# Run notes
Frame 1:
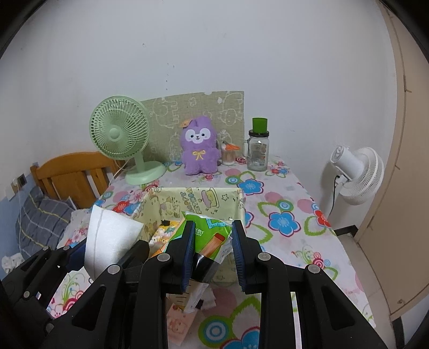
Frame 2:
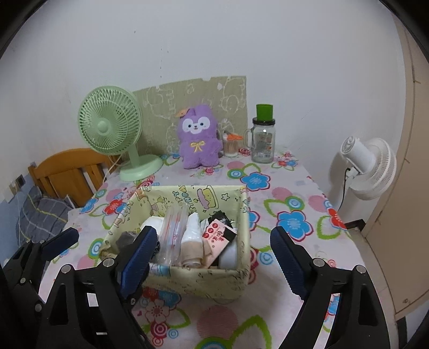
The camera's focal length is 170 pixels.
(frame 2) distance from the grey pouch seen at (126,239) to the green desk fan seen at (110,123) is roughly 32.6 cm
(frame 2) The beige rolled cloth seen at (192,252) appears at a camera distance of 18.6 cm.
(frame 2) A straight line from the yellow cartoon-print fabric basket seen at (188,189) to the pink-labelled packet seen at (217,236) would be 9.3 cm long.
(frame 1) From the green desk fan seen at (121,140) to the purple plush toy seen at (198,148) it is 26.1 cm.
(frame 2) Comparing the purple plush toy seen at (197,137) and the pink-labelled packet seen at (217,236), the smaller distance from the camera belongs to the pink-labelled packet.
